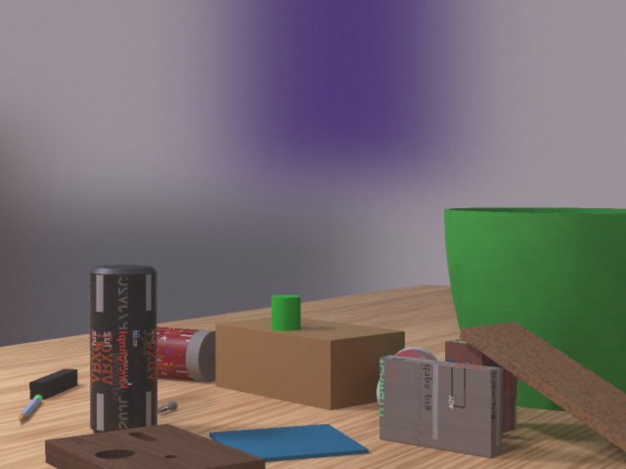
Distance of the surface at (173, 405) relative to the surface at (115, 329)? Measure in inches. approx. 5 in
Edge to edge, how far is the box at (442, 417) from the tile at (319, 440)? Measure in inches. approx. 1 in
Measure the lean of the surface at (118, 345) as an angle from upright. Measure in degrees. approx. 0°
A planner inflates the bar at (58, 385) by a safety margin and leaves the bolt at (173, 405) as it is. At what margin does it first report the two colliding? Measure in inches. approx. 5 in
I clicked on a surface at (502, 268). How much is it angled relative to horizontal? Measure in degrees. approx. 83°
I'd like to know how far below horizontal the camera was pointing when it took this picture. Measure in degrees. approx. 3°
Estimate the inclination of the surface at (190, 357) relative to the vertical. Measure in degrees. approx. 4°
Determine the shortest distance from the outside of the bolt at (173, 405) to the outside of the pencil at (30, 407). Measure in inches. approx. 4 in
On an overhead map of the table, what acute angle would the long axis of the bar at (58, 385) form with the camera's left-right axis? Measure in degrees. approx. 79°
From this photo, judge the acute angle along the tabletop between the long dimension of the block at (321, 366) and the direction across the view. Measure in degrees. approx. 49°
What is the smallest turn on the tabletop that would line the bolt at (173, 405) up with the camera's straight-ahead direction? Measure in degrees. approx. 22°
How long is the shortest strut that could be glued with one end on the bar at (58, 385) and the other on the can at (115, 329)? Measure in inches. approx. 6 in
